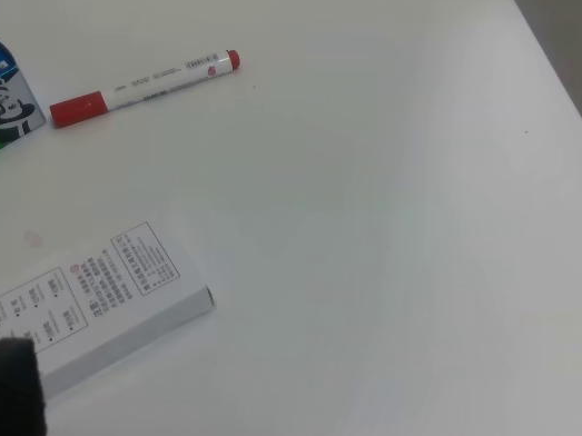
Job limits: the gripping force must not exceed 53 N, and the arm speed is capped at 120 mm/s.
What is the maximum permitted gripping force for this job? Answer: 53 N
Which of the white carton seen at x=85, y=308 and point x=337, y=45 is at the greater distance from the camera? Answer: Point x=337, y=45 lies farther out.
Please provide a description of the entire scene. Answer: A smooth, pale tabletop fills most of the view, and its right-hand side is largely empty. On the left are a white box with dark printed text, a marker pen with a red cap, and a partly visible item with blue, white and green colouring. A dark object intrudes at the lower left edge.
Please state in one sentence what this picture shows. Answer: The picture shows a pale tabletop holding a red-and-white marker pen, a white box with printed text, and part of a colourful printed item at the left edge.
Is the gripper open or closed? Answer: This cannot be determined, as too little of the gripper is visible.
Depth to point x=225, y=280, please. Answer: It's 42.7 cm away.
